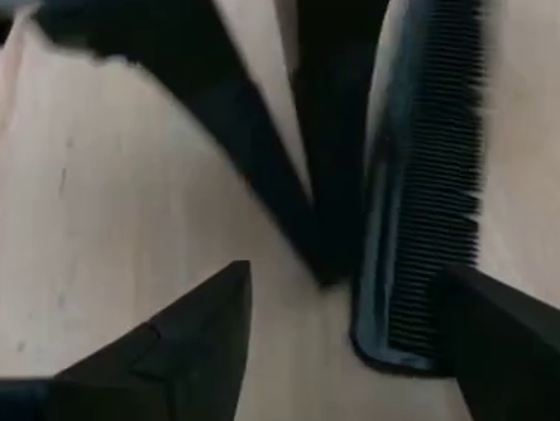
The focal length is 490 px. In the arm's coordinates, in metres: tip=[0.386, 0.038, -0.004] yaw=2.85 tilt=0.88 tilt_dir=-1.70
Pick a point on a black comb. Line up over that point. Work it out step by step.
Black comb: at (427, 163)
Where the gripper would land: (342, 282)
Offset right in the image: about 0.022 m
Offset up in the image: about 0.028 m
Image right, in the arm's axes = (cos(yaw), sin(yaw)) = (cos(2.85), sin(2.85)) = (-0.958, 0.287)
Image up, in the arm's axes = (-sin(yaw), cos(yaw)) = (-0.287, -0.958)
Move = offset right * image right + offset up * image up = 0.022 * (-0.958, 0.287) + 0.028 * (-0.287, -0.958) = (-0.029, -0.021) m
Goal = tip + move = (0.386, 0.038) + (-0.029, -0.021) = (0.357, 0.017) m
Length of the move = sqrt((-0.029)^2 + (-0.021)^2) = 0.036 m
Lined up already (within 0.02 m)? 0.036 >= 0.02, so no
